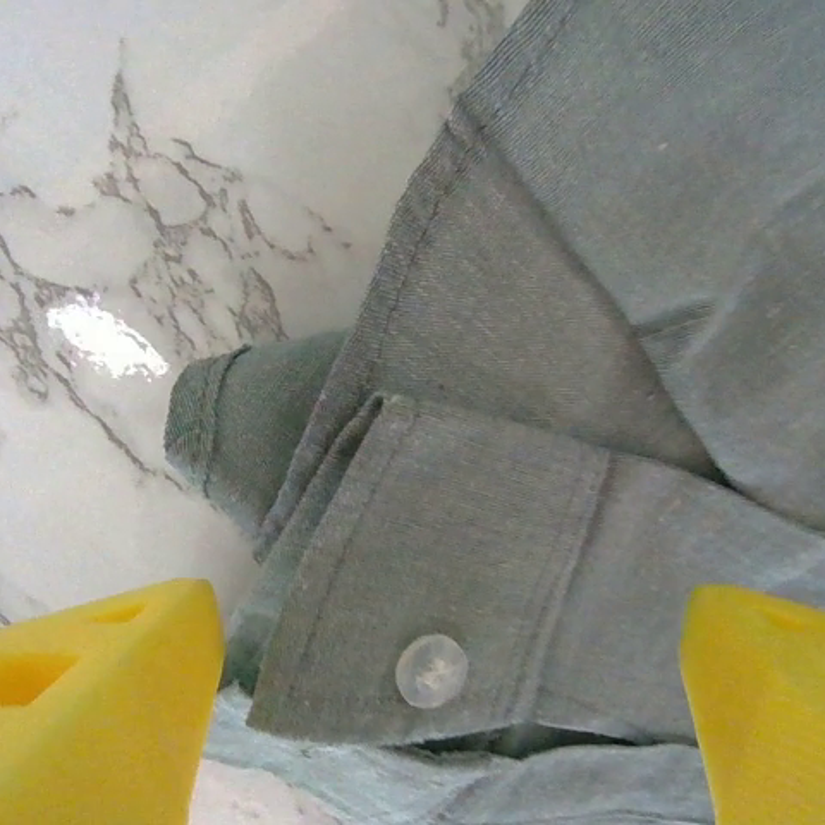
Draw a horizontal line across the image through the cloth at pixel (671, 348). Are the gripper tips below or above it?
Below
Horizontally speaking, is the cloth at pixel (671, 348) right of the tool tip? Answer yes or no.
Yes
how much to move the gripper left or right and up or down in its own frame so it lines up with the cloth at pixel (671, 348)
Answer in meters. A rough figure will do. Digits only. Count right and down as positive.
0.04, -0.02
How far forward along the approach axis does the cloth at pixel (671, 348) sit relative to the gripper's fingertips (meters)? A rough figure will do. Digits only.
0.05
